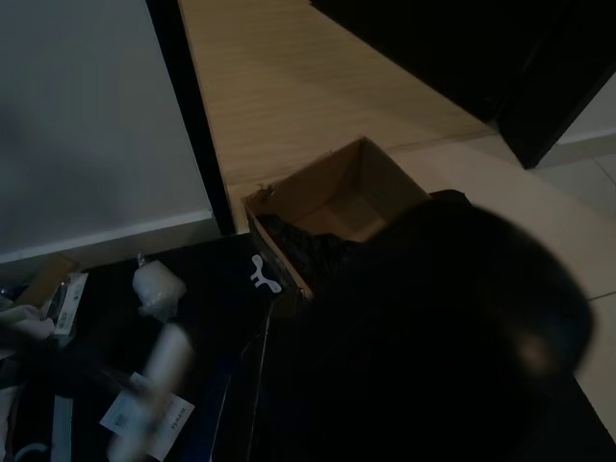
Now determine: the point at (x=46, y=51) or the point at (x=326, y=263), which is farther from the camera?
The point at (x=326, y=263).
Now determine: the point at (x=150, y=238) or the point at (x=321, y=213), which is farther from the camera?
The point at (x=321, y=213).
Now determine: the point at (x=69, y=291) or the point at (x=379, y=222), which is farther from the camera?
The point at (x=379, y=222).
